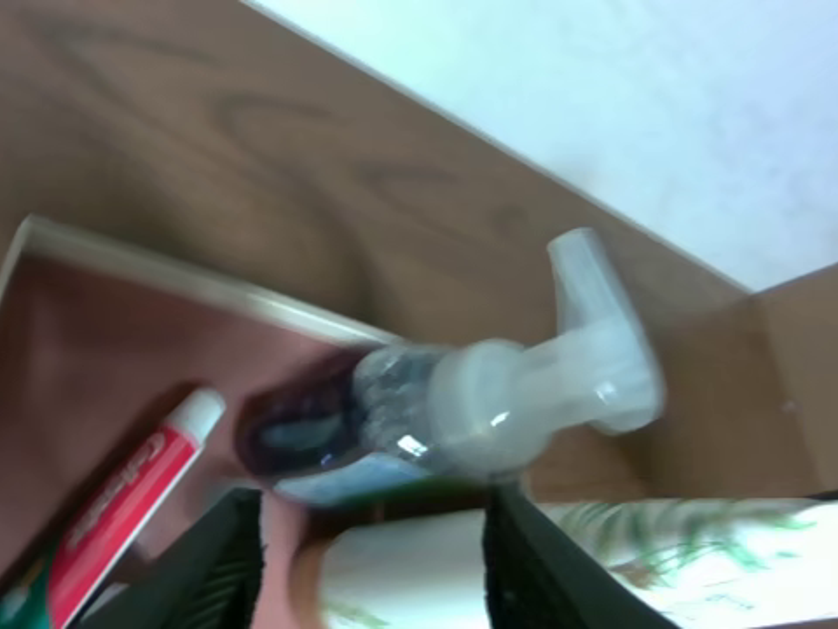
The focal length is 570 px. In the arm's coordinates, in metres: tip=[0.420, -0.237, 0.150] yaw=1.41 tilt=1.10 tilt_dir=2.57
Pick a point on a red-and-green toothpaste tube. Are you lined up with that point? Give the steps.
Red-and-green toothpaste tube: at (39, 605)
Going straight down, the gripper lands at: (108, 568)
Gap right in the picture ≈ -0.017 m
Gap up in the picture ≈ -0.012 m
Picture right, in the arm's axes = (cos(yaw), sin(yaw)) = (cos(1.41), sin(1.41)) = (0.160, 0.987)
Picture up, in the arm's axes = (-sin(yaw), cos(yaw)) = (-0.987, 0.160)
Move = gap right · picture right + gap up · picture up = -0.017 · (0.160, 0.987) + (-0.012) · (-0.987, 0.160) = (0.009, -0.019) m
New position = tip + move = (0.420, -0.237) + (0.009, -0.019) = (0.429, -0.256) m
Length of the move = √(0.009² + (-0.019)²) = 0.021 m
Lined up (within 0.02 m)? 0.021 ≥ 0.02, so no
